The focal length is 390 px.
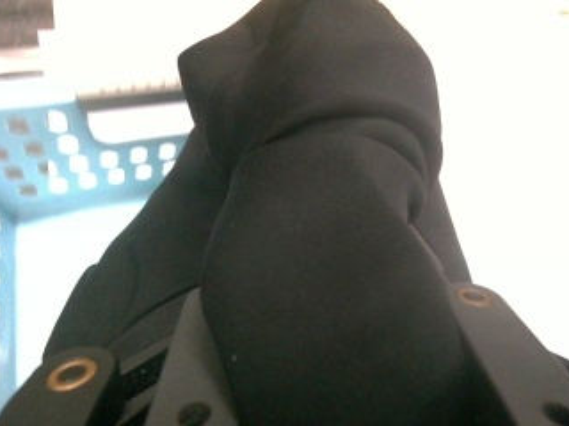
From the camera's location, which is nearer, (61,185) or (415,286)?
(415,286)

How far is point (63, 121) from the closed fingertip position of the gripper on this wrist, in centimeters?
13.2

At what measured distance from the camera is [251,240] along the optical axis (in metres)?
0.072

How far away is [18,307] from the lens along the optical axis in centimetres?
19.4

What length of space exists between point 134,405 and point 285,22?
0.314 ft

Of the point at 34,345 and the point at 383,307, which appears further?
the point at 34,345

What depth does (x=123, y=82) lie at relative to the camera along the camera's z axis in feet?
0.552

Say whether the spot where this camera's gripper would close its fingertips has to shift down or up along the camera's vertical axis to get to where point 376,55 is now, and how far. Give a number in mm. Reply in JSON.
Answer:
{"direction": "up", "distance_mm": 46}

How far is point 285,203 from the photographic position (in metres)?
0.074

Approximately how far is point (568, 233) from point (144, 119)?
303 millimetres

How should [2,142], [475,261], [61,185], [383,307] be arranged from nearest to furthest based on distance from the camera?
[383,307]
[2,142]
[61,185]
[475,261]

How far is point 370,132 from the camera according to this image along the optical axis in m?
0.084

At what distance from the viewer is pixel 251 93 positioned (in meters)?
0.098

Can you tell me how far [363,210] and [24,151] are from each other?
6.87 inches

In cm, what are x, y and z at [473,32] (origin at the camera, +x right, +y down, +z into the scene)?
(18.0, -17.2, 36.4)

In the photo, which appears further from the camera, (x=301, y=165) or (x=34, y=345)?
(x=34, y=345)

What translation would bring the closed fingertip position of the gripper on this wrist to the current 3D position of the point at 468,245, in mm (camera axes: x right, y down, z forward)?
(117, 15, 151)

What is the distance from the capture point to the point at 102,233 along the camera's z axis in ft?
0.718

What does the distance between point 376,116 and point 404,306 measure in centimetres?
4.4

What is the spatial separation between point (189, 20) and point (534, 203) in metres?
0.305

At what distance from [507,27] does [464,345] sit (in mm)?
421

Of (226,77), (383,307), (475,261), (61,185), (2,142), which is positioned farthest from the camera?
(475,261)

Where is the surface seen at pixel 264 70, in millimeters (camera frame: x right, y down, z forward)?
(-5, -37, 99)

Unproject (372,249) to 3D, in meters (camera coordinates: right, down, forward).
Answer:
(0.015, 0.006, 0.067)

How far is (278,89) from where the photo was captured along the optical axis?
0.307 feet

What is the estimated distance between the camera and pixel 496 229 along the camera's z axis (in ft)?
0.902

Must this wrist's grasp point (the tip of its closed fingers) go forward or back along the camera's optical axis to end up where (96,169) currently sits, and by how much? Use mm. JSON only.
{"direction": "forward", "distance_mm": 90}
